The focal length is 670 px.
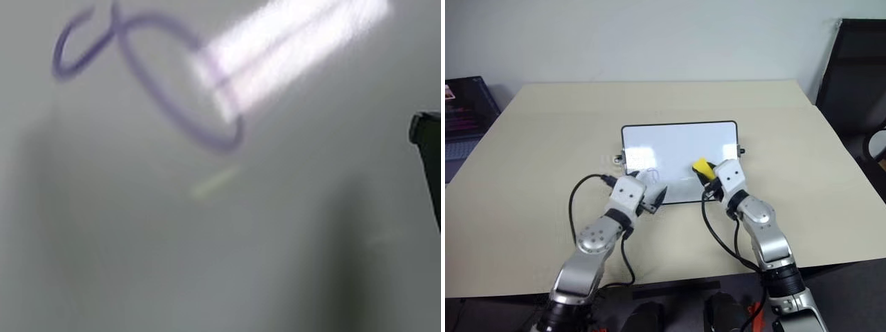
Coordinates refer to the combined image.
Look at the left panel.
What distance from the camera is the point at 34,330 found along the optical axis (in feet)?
0.398

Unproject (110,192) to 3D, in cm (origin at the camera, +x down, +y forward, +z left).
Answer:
(0.5, 12.9, 2.1)

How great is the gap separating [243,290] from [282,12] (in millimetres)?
57

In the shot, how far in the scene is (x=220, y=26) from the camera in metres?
0.138

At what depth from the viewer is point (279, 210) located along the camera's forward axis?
13.0cm

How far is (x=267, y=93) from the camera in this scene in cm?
13.6

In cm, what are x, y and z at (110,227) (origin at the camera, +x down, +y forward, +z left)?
(1.2, 12.7, 2.1)

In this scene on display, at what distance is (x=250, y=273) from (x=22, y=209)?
44 millimetres

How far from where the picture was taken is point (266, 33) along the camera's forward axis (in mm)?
139

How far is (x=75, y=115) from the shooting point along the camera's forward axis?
0.429ft

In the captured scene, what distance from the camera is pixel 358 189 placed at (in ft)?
0.430

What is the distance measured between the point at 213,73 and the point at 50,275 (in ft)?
0.166

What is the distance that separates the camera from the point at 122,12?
136 millimetres

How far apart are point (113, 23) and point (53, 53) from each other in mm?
14

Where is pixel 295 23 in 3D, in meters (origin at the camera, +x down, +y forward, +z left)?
(-0.030, 0.140, -0.015)

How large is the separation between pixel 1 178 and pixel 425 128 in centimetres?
7.7

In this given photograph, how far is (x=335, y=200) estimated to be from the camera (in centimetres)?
13.0
